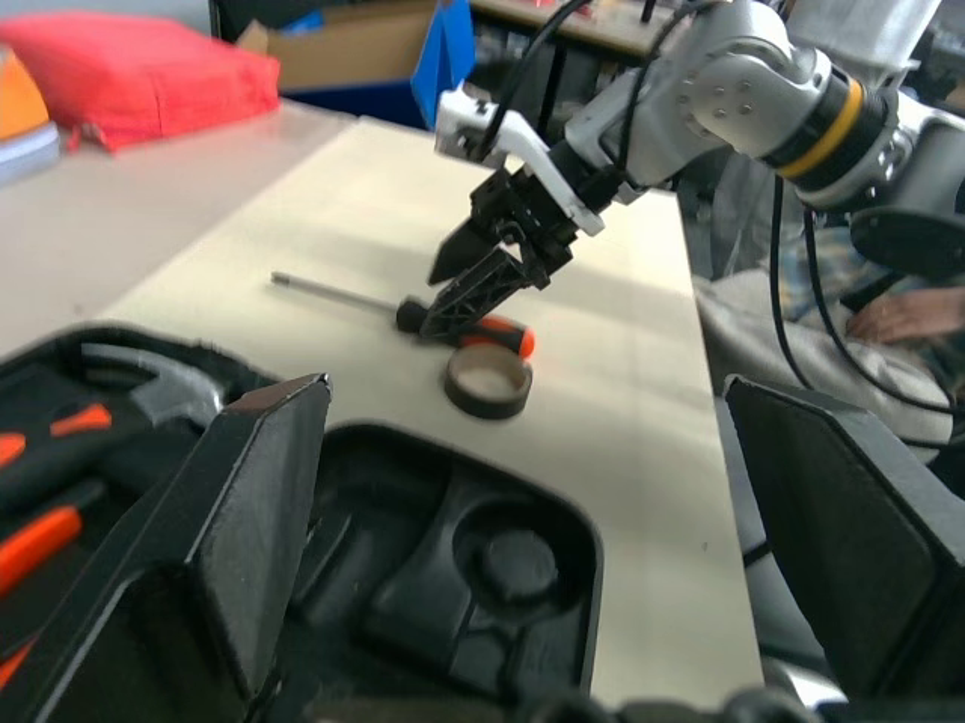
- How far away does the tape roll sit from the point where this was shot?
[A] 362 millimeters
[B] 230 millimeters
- A
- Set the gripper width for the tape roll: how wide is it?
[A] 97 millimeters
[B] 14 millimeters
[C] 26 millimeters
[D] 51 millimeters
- D
